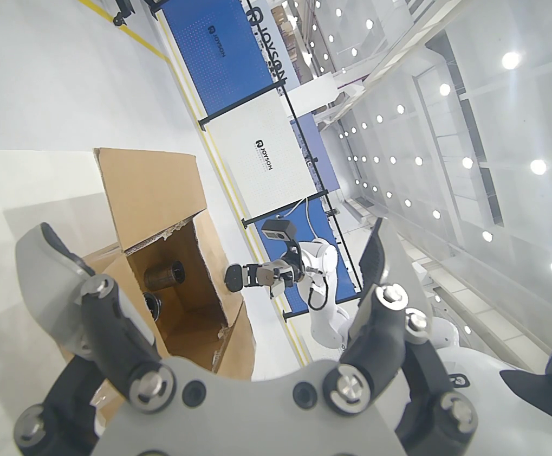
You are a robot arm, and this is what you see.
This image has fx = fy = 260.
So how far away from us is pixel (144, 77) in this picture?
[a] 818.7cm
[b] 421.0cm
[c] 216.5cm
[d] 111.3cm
c
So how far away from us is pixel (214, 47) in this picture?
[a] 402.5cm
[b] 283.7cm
b
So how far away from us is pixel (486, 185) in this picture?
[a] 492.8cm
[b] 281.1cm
a
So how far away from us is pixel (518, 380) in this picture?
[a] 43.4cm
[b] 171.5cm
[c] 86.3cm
a
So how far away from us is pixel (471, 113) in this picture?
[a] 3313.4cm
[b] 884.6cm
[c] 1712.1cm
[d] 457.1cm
d
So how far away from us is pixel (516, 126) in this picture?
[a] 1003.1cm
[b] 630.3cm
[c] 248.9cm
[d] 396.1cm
d
